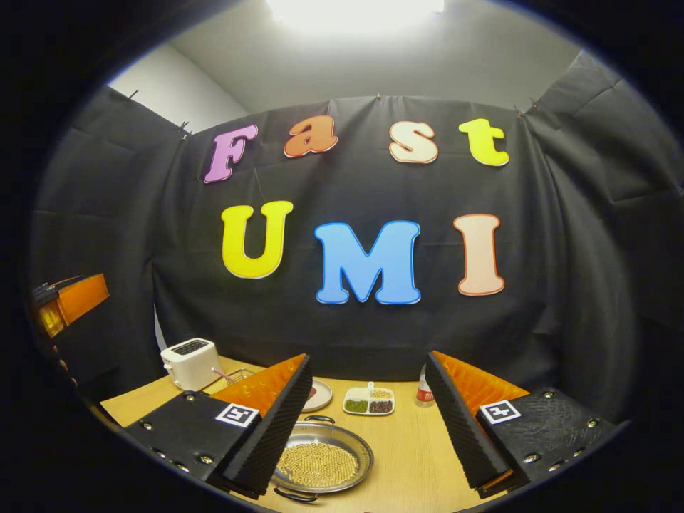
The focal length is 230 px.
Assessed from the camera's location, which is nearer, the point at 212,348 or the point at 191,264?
the point at 212,348

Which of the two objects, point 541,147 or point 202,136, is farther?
point 202,136

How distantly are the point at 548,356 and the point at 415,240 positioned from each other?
0.75 metres

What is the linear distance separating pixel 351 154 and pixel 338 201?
0.667ft

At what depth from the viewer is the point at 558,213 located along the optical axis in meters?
0.53

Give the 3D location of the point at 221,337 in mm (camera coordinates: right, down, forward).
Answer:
(-525, 382, 826)

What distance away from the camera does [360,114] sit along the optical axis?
0.73m

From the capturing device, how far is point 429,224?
67.5 cm

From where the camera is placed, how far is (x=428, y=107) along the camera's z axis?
2.241ft

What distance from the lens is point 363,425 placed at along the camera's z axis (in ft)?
1.55

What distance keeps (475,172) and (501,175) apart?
10.4cm

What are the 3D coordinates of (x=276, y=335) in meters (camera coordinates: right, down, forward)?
(-0.249, 0.329, 0.786)

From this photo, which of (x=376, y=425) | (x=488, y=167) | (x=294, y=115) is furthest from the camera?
(x=294, y=115)

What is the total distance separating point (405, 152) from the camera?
2.272 feet

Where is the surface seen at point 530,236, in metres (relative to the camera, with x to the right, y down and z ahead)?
(0.642, -0.083, 0.589)

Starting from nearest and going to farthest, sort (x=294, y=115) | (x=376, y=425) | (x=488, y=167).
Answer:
1. (x=376, y=425)
2. (x=488, y=167)
3. (x=294, y=115)

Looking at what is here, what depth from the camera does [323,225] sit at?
74.6 cm

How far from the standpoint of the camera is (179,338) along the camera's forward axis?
770 millimetres

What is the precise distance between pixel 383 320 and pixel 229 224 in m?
0.70

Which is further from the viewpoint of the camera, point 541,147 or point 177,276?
point 177,276

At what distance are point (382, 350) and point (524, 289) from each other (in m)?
0.55

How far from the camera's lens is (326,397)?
0.61m

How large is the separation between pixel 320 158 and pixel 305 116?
0.881ft
